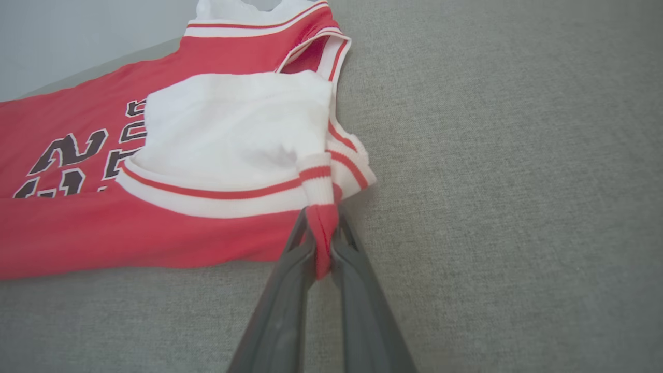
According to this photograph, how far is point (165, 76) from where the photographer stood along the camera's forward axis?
23.8 cm

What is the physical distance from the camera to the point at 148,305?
134 mm

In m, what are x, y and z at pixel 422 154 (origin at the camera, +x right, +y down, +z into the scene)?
(0.051, -0.029, 0.145)

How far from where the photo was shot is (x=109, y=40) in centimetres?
50.5

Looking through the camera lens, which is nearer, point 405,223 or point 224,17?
point 405,223

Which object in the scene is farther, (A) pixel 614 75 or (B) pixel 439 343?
(A) pixel 614 75

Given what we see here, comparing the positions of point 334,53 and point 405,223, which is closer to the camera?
point 405,223

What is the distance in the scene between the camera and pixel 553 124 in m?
0.141

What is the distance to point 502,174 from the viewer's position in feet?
0.428

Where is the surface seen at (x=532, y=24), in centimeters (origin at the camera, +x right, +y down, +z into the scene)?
(15.6, -14.2, 19.2)

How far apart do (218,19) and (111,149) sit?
0.526 ft

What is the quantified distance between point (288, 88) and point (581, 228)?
0.175 meters

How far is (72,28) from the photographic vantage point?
0.482 meters

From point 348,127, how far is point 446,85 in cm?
7.2

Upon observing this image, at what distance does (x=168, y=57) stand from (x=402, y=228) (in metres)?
0.289

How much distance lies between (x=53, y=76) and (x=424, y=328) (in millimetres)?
889

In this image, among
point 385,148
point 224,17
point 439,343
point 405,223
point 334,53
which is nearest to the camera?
point 439,343

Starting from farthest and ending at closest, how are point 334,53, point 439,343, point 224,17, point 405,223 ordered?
point 224,17 > point 334,53 > point 405,223 > point 439,343

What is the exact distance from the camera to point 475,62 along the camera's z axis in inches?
6.97

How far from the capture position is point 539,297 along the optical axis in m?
0.102

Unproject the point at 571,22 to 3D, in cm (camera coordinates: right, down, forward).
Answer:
(18.5, -14.3, 18.7)

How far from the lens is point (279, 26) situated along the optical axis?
0.226 m

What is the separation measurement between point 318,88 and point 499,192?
12.0cm
